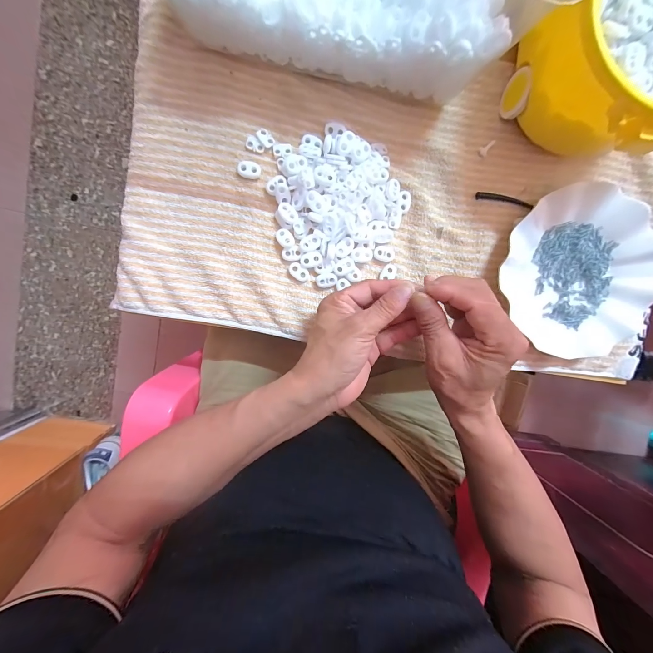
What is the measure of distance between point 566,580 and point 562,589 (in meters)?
0.01

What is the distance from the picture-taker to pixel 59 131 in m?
0.72

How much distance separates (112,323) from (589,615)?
1.00 m

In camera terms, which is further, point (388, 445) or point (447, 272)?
point (388, 445)

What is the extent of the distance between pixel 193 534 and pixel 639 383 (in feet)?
4.15

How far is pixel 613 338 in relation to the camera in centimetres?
32.5

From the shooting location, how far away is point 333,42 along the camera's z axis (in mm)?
227

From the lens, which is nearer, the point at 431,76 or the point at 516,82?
the point at 431,76

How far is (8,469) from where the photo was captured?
515 mm

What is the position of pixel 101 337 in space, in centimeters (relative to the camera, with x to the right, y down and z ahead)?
(-60.6, 2.9, 76.6)

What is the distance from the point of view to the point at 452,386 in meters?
0.24

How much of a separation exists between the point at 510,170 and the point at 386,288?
0.690 feet

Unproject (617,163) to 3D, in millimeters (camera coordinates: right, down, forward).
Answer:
(330, -185, 323)

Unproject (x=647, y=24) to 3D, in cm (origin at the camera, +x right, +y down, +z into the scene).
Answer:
(25.9, -24.4, 23.0)

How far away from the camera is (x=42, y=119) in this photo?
2.354 ft

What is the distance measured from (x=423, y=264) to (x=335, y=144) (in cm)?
15.0

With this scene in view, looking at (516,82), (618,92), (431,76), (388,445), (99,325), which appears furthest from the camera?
(99,325)

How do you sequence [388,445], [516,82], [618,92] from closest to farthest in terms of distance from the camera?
[618,92], [516,82], [388,445]

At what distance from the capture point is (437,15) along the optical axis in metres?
0.21

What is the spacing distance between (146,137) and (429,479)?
522 millimetres

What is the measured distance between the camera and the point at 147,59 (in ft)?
0.87

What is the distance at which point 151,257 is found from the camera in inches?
11.27

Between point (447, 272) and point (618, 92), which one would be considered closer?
point (618, 92)
